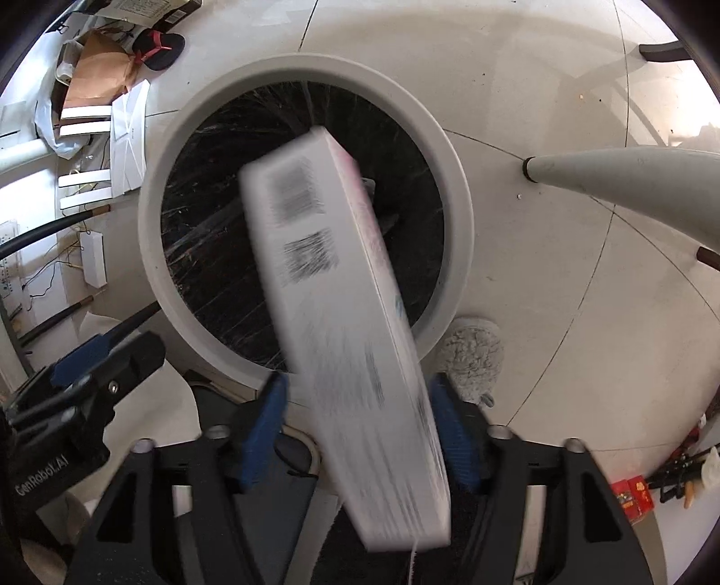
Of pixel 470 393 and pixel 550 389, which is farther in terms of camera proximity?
pixel 550 389

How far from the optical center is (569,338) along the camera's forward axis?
1.382ft

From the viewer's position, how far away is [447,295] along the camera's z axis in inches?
6.06

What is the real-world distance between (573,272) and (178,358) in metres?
0.905

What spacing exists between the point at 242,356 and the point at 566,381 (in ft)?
1.998

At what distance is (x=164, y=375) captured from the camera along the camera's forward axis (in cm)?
44.1

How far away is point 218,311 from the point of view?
237 mm

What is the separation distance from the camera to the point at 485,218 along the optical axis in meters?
0.372

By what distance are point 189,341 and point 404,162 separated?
0.229m

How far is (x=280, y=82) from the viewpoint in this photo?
0.125m

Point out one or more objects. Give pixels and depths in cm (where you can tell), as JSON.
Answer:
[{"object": "grey table leg", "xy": [630, 179]}, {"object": "round white bin", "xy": [152, 251], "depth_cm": 18.4}, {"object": "long white box", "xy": [341, 293]}]

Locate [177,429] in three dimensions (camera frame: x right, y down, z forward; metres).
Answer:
(-0.354, 0.243, 0.420)

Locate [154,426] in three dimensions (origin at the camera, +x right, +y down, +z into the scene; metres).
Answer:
(-0.386, 0.229, 0.384)

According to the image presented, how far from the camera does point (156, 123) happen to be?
0.367m

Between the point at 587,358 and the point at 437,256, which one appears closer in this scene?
the point at 437,256

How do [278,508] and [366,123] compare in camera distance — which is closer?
[366,123]

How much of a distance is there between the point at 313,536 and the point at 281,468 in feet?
0.632

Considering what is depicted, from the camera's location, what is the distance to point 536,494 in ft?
2.041
